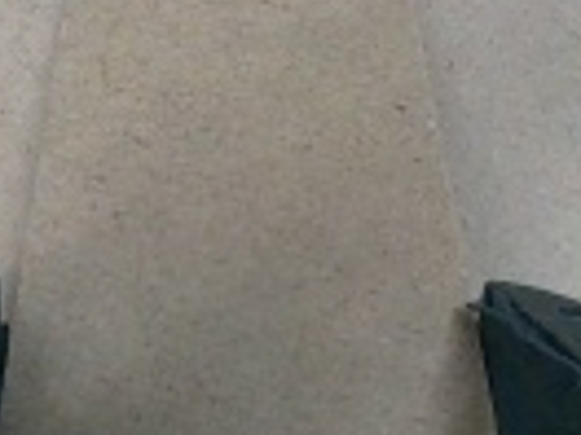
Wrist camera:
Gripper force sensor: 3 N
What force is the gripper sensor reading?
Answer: 3 N.
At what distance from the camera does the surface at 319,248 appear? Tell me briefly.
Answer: The surface at 319,248 sits about 9.6cm away.
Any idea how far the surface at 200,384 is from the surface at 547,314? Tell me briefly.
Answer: It's about 3.1cm.
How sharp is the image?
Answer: Blurry and low in detail.
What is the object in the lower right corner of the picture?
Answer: It is a dark, pointed piece that looks like one of the gripper's fingers.
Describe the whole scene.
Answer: A flat, speckled tan panel fills most of the view, with paler speckled surface on either side of it. Dark parts, probably the gripper's fingers, show at the lower left and lower right edges.
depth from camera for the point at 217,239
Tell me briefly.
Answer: Approximately 9.5cm.
